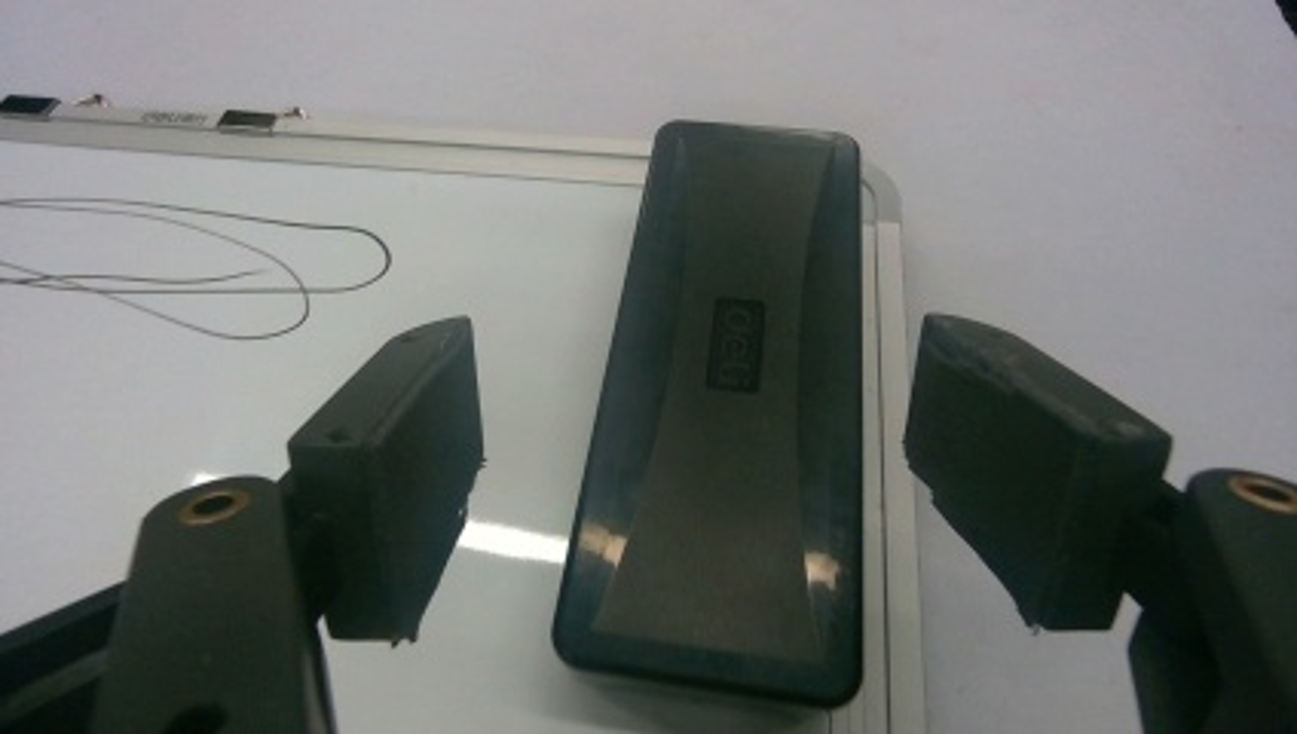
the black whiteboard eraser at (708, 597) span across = 49 mm.
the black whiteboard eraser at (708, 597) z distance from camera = 110 mm.
